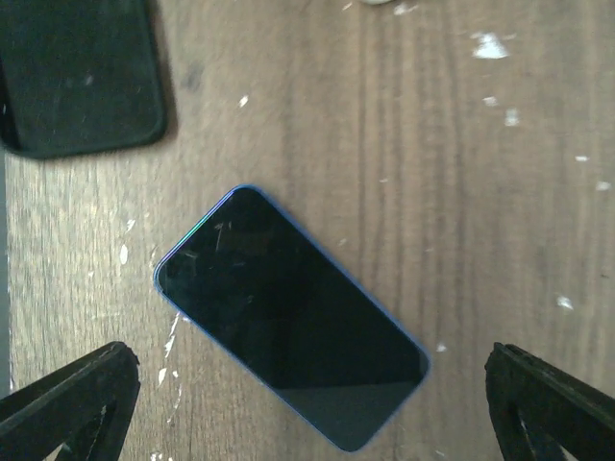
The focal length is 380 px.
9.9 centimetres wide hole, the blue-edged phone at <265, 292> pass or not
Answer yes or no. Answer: Yes.
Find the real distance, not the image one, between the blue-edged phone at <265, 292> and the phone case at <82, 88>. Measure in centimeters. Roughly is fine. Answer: 13 centimetres.
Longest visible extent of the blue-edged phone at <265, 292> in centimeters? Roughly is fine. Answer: 15 centimetres.
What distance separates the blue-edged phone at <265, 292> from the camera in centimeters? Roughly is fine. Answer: 19 centimetres.
